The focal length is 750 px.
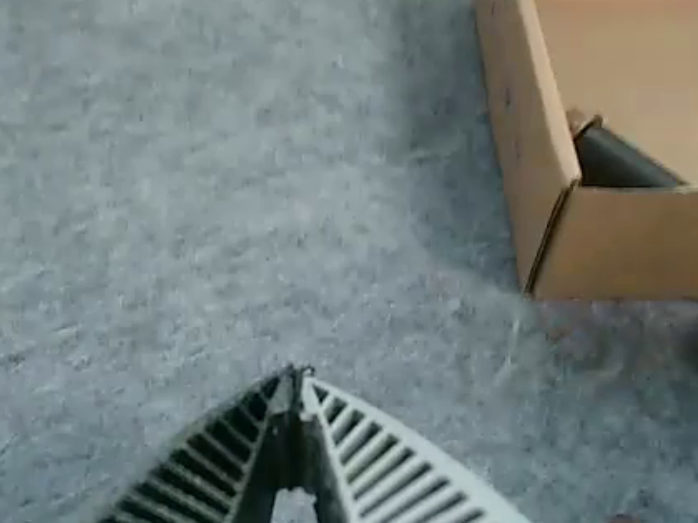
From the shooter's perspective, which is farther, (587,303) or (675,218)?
(587,303)

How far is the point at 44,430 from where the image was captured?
0.649ft

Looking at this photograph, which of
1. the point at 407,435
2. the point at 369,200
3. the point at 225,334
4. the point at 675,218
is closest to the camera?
the point at 407,435

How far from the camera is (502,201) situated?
243 mm

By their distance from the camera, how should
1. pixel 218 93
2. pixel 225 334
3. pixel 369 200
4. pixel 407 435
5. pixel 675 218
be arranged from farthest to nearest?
pixel 218 93
pixel 369 200
pixel 225 334
pixel 675 218
pixel 407 435

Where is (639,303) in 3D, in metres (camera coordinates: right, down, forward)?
(0.084, 0.012, 0.220)

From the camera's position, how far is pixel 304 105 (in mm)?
270

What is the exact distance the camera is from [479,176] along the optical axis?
0.818 feet

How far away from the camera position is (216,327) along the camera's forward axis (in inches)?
8.49

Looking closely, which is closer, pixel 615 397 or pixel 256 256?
pixel 615 397

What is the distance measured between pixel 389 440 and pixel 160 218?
15.1cm

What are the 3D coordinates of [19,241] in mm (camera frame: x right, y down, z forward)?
(-103, -6, 235)

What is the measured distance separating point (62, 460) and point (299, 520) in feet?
0.209

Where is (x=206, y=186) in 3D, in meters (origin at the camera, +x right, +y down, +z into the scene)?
(-0.047, -0.025, 0.248)

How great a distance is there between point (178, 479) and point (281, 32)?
22.8 centimetres

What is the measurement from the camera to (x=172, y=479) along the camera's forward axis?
0.331 ft

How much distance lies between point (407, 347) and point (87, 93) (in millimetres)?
155

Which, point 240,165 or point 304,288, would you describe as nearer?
point 304,288

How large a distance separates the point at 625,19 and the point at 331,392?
232mm

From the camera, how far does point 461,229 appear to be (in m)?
0.236

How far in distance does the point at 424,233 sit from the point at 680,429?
3.57 inches

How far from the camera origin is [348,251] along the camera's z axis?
23.1 cm

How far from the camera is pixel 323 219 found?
0.239m
